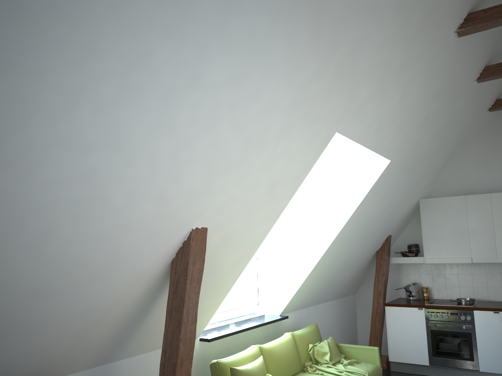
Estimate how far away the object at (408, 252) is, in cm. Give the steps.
Edges: (395, 251), (418, 254)
Real size ≈ 35.3 cm
Apparent size = √((418 − 395)² + (254 − 251)²) = 23 px
Focal length ≈ 430 px
Distance = focal length × real size / apparent size = 430 × 35.3 / 23 = 660.0 cm
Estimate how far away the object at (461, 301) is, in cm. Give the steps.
Edges: (449, 300), (475, 300)
Real size ≈ 34.4 cm
Apparent size = 475 − 449 = 26 px
Distance = focal length × real size / apparent size = 430 × 34.4 / 26 = 568.9 cm
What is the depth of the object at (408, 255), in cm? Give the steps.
Edges: (400, 253), (418, 255)
Real size ≈ 26.5 cm
Apparent size = √((418 − 400)² + (255 − 253)²) = 18 px
Distance = focal length × real size / apparent size = 430 × 26.5 / 18 = 633.1 cm
